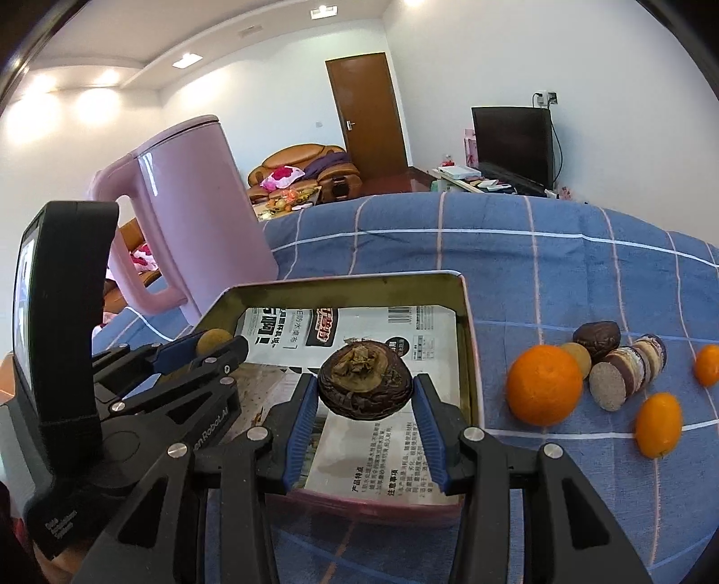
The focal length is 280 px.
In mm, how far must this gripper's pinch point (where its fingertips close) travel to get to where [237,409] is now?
61

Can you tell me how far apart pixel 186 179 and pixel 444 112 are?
9.398 feet

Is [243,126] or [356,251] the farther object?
[243,126]

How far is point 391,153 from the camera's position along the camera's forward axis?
367.5cm

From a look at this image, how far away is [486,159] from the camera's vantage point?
61.94 inches

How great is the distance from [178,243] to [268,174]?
352.6 centimetres

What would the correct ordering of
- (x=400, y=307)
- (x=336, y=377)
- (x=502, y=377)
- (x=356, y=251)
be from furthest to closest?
1. (x=356, y=251)
2. (x=400, y=307)
3. (x=502, y=377)
4. (x=336, y=377)

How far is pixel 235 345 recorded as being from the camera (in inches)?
6.43

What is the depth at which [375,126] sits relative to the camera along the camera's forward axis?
133.65 inches

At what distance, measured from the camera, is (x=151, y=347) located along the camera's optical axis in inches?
5.49

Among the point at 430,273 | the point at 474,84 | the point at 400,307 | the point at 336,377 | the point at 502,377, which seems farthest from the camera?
the point at 474,84

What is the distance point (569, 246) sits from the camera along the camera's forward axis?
191 mm

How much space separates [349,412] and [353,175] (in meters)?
3.167

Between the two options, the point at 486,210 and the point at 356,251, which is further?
the point at 356,251

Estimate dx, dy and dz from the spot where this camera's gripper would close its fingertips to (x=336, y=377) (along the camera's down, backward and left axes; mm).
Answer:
(-9, 19, 12)

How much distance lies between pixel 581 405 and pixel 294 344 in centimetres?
21.7

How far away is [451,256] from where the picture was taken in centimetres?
24.0

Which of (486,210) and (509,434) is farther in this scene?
(486,210)

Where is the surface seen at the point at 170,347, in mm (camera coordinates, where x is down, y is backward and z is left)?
(24, -145, 123)

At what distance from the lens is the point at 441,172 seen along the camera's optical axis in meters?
1.898

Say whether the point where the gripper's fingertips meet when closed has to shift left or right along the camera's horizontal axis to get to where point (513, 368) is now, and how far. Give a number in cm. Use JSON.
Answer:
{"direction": "right", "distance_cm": 8.3}

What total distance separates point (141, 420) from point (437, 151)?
3315mm

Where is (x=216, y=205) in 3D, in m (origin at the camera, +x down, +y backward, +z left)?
(-0.102, -0.231, 0.143)

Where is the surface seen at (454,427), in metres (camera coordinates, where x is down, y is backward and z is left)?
(0.036, -0.076, -0.028)

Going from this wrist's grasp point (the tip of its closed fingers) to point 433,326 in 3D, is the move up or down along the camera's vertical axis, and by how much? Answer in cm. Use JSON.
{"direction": "up", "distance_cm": 2.3}

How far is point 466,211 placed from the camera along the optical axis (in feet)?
0.792

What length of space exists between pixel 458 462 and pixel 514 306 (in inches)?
6.79
